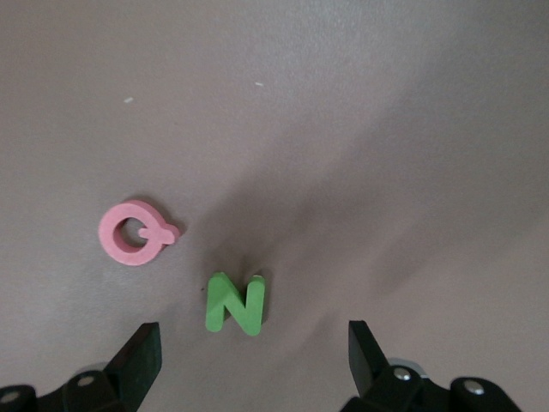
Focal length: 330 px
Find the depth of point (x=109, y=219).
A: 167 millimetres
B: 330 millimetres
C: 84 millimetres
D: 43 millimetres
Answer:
A
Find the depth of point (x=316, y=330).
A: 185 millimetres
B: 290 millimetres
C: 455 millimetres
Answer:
A
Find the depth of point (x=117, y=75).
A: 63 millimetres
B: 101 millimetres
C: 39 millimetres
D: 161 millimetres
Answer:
D
